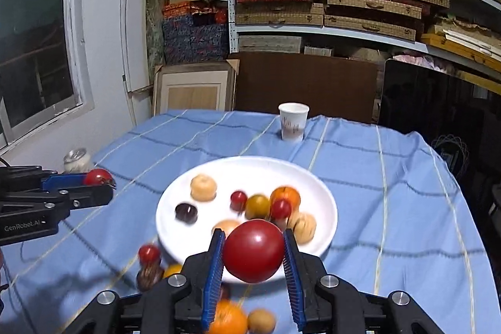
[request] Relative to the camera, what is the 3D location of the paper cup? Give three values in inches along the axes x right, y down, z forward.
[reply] (3.7, -5.5, 21.1)
